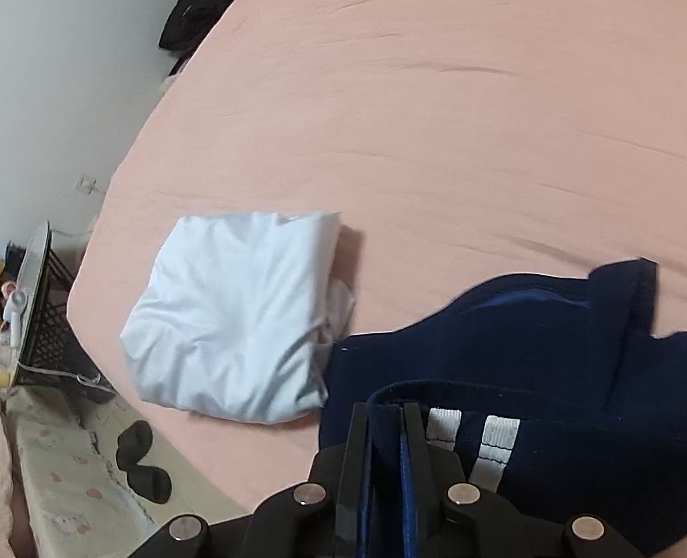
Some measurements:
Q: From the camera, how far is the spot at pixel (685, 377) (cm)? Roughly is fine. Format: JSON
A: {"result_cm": 14}
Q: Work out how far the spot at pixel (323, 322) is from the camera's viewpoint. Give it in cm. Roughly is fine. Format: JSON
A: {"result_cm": 28}
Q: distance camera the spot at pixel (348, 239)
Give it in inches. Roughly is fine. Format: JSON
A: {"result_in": 13}
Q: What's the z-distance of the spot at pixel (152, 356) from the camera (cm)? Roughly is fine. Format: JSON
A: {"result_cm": 30}
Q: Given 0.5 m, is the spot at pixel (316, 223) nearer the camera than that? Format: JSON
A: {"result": true}
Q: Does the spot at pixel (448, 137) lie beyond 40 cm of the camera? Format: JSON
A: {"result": false}
